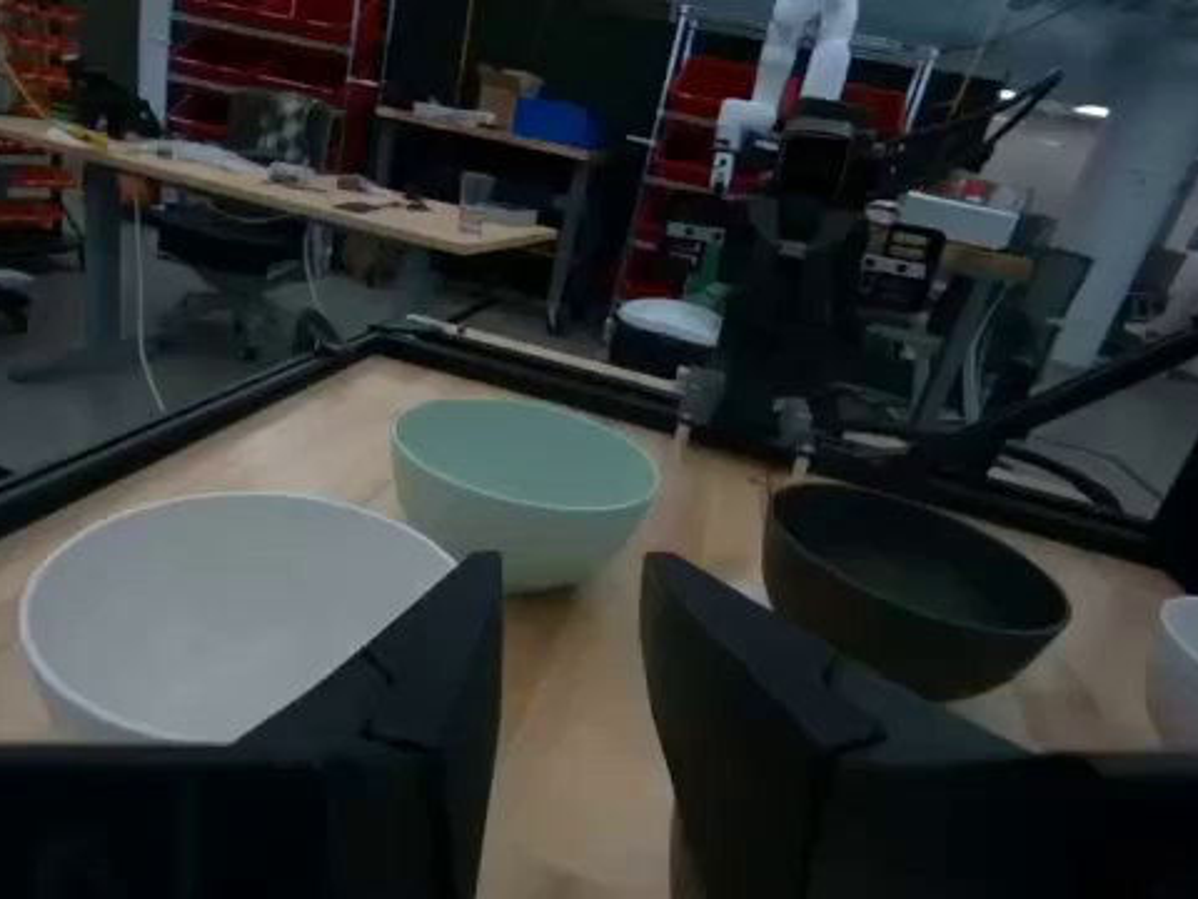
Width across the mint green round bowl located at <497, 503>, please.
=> That'd be about 14.0 centimeters.
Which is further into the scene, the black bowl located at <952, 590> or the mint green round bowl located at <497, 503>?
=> I'd go with the black bowl.
